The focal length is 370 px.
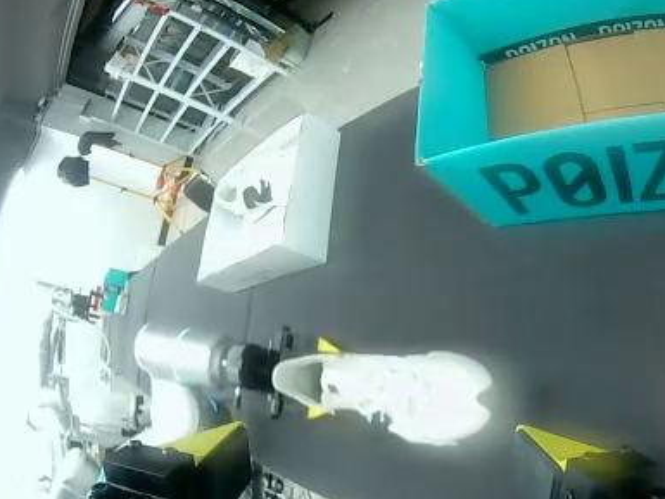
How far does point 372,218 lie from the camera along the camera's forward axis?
0.59 metres

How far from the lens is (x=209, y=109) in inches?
156.32

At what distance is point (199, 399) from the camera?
1.868 feet

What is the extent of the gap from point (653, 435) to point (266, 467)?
25.98 inches

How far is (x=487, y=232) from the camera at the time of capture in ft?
1.38

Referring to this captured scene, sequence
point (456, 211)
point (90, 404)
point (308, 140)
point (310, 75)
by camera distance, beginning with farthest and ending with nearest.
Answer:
point (90, 404), point (310, 75), point (308, 140), point (456, 211)

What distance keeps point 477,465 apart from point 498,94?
498mm

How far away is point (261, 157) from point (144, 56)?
342.2 cm

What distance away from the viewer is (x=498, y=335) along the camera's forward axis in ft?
1.21

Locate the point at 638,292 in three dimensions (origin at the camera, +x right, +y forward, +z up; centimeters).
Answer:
(29.6, 26.2, -3.2)

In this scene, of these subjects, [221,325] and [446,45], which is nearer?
[446,45]

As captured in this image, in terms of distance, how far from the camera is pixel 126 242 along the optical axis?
423.2cm

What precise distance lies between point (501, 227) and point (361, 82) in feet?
7.21

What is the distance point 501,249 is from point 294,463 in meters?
0.49

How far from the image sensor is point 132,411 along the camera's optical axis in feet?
12.31

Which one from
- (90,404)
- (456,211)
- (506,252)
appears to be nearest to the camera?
(506,252)

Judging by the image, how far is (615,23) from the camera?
1.034 feet

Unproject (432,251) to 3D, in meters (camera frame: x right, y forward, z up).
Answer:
(0.134, 0.478, -0.001)

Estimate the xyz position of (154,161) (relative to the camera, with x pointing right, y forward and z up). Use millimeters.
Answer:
(-2509, 4600, 1281)

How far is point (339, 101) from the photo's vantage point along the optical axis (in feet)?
7.98

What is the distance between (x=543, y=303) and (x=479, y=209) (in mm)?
125

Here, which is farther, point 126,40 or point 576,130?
point 126,40

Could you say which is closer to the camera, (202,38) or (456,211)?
(456,211)
